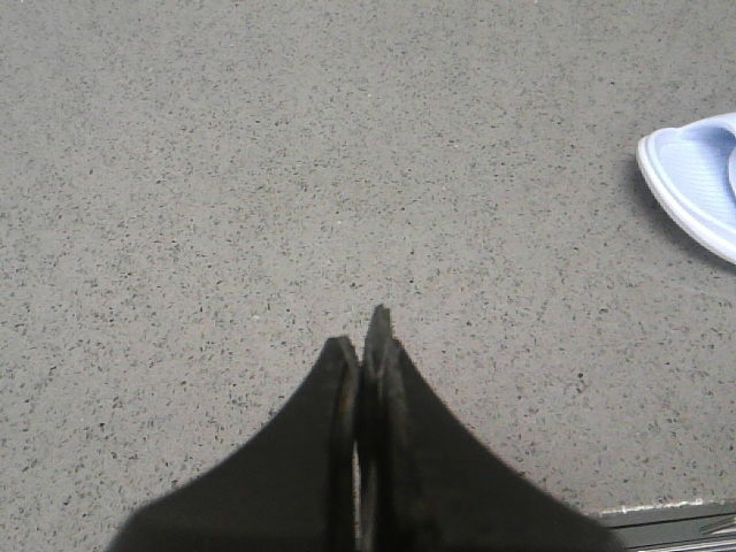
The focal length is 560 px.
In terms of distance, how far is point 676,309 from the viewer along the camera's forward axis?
30.4cm

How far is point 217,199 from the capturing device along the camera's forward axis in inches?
14.37

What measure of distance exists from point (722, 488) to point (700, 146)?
7.55 inches

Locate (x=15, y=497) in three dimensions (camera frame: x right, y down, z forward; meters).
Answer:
(-0.167, 0.117, 0.268)

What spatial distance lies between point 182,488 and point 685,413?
27.7 centimetres

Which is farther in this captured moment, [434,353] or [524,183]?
[524,183]

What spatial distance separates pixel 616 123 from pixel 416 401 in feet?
1.150

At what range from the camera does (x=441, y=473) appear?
7.1cm

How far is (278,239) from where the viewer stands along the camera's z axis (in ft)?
1.130

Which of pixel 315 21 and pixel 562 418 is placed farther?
pixel 315 21

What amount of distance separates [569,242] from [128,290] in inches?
10.21

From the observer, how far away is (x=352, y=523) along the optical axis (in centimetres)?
8.4

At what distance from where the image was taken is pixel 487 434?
0.272 metres

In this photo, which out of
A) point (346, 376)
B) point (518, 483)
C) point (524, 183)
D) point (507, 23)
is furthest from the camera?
point (507, 23)

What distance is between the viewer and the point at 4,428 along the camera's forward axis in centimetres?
28.7

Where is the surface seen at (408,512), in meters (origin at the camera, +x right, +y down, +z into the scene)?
(0.004, 0.030, 0.064)

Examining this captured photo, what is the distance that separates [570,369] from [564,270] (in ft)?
0.196

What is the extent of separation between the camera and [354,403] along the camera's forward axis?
10.7 cm

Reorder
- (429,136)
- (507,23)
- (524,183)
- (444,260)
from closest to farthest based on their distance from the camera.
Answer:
(444,260)
(524,183)
(429,136)
(507,23)

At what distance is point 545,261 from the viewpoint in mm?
325

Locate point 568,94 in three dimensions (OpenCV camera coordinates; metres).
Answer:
(0.141, -0.110, 0.402)

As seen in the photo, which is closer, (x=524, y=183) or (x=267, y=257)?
(x=267, y=257)

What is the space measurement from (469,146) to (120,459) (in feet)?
0.901
